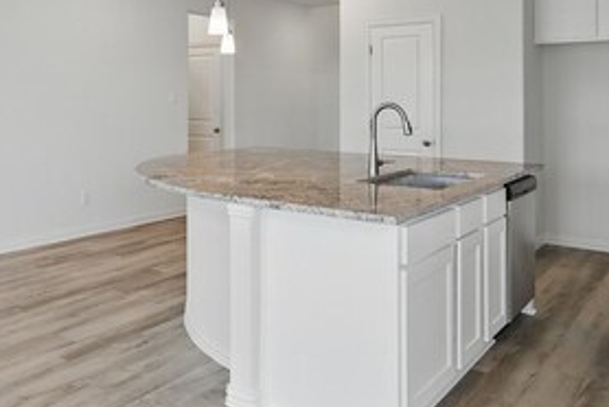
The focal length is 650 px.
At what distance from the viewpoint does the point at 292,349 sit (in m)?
2.75

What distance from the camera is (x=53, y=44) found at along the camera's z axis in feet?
17.2

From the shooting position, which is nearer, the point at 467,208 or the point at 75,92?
the point at 467,208

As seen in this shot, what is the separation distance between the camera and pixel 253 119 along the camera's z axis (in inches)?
304

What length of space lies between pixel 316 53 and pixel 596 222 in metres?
4.11

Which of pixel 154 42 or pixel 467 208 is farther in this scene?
pixel 154 42

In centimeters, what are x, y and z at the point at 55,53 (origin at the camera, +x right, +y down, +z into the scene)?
(-216, -129, 529)

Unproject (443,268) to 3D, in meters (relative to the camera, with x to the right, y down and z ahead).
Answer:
(0.53, 0.24, 2.85)

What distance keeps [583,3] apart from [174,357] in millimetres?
4186

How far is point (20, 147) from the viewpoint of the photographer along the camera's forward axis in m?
5.11

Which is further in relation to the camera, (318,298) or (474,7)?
(474,7)

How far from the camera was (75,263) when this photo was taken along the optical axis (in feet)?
15.9

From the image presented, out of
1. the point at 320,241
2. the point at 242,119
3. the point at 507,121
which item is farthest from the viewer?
the point at 242,119

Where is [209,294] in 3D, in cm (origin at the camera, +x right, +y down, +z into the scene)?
(-48, 43, 326)

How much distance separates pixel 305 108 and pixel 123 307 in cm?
513

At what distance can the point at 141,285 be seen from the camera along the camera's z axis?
4404 millimetres

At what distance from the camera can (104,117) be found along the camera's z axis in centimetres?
587

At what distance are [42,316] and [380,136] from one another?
3467mm

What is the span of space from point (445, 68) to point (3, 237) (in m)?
3.90

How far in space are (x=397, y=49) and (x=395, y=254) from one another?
12.3ft

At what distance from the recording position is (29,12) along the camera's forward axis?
16.4 feet

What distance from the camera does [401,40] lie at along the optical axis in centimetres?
579

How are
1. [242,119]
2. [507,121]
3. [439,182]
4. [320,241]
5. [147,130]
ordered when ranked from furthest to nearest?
[242,119], [147,130], [507,121], [439,182], [320,241]
